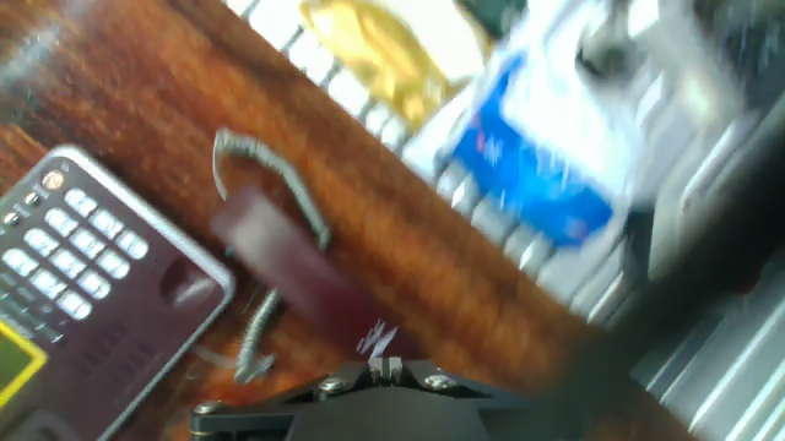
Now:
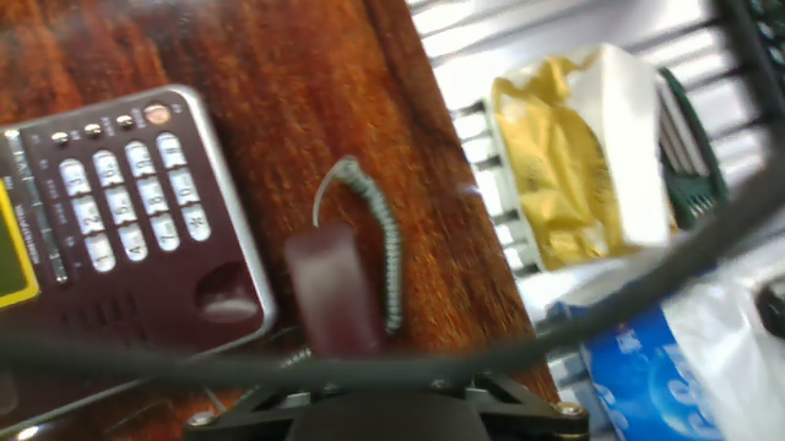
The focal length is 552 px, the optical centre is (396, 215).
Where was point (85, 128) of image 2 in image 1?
[5, 220]
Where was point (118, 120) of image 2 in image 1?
[26, 201]
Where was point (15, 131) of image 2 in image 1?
out of view
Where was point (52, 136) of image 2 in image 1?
out of view
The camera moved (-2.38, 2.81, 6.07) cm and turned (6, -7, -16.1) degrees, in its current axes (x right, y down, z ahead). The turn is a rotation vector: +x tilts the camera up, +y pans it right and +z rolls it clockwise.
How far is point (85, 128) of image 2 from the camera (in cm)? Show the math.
Same point in image 1: (5, 220)
Lens distortion: small
With the camera's turn undone = (5, 220) rotated by (-6, 7, 16.1) degrees = (104, 183)
Disparity in y = 183 - 128 = 55 px
Pixels from centre = 183 - 215 = -32 px
Depth = (focal length × move down - pixels from centre × move ahead) / disparity = (552 × 2.81 - (-32) × 6.07) / 55 = (1551.12 - (-194.24)) / 55 = 1745.36 / 55 = 31.7 cm
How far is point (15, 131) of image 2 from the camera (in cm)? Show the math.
Same point in image 1: out of view, so can't triangulate
Depth ≈ 31.5 cm
